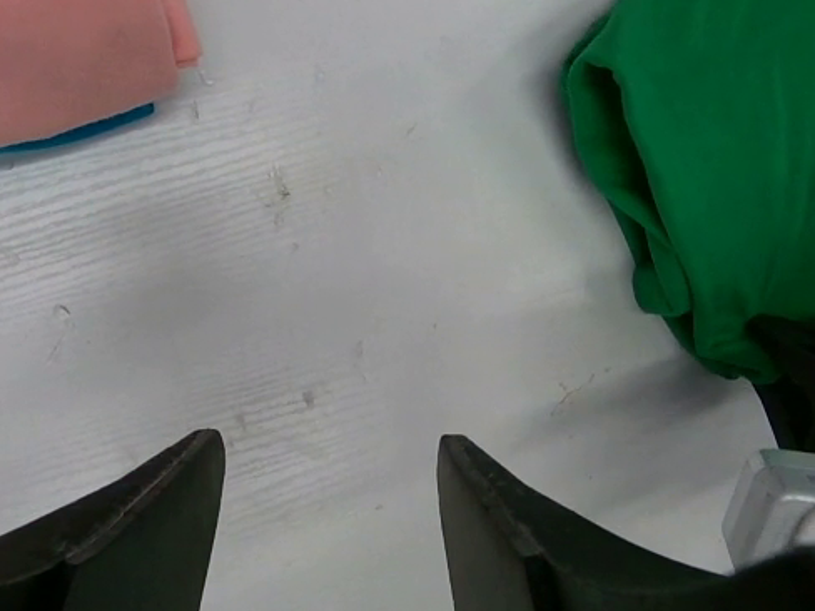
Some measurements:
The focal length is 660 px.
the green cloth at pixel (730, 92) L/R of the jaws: right
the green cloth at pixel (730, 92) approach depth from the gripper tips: 18.7 cm
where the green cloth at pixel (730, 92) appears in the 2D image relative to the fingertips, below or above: above
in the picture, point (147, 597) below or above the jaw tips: below
